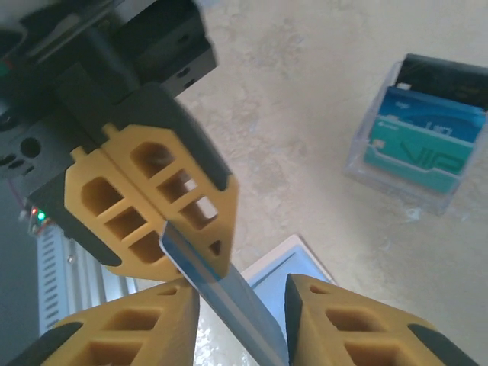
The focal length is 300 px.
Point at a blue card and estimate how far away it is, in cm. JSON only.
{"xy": [229, 301], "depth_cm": 9.7}
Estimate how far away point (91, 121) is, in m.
0.09
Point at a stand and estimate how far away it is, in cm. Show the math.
Location: (415, 152)
Endpoints: (392, 191), (453, 62)
Span in the image = √((453 − 392)² + (191 − 62)²) = 143 px
Physical span ≈ 13.6 cm
Depth = focal length × physical span / span in the image = 300 × 13.6 / 143 = 28.5 cm
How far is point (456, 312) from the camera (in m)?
0.25
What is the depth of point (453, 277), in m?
0.27
